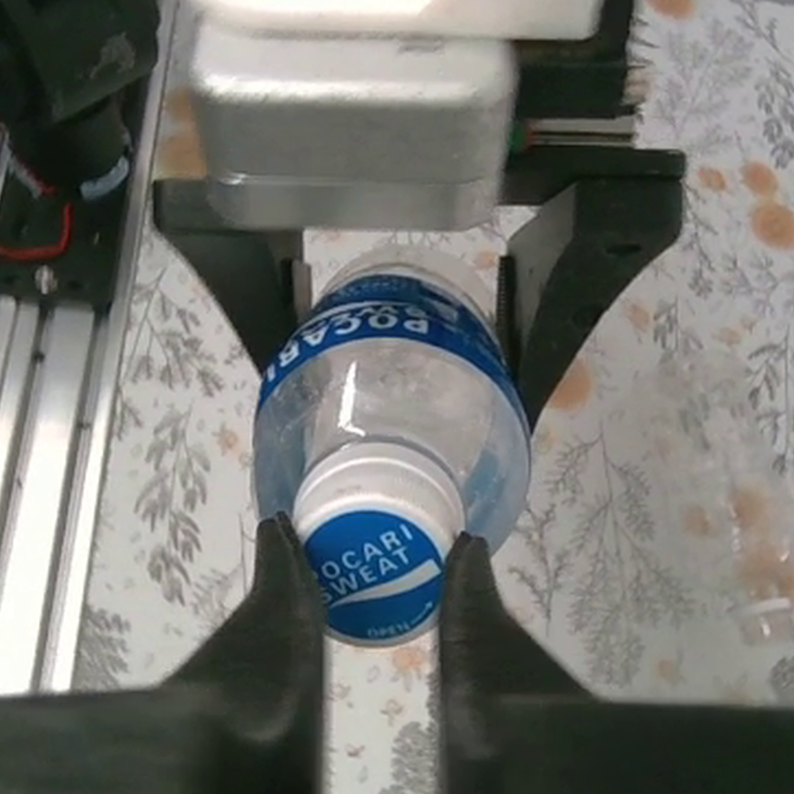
[request] If a pointer landed on the white cap at pixel (373, 542) when it was meant for the plain bottle at pixel (755, 553), which direction would correct it, right or left?
[reply] right
[request] To approach the white cap at pixel (373, 542) from the side facing the plain bottle at pixel (755, 553), do I come in from the left or right, in the camera view?
[reply] right
[request] First claim: the white cap at pixel (373, 542) is closer to the camera than the plain bottle at pixel (755, 553). Second claim: the plain bottle at pixel (755, 553) is closer to the camera than the white cap at pixel (373, 542). Which should be accepted, the second claim or the first claim?
[reply] the first claim
[request] If the camera may only move in a straight line, which of the white cap at pixel (373, 542) or the plain bottle at pixel (755, 553) is the longer trip to bump?
[reply] the plain bottle
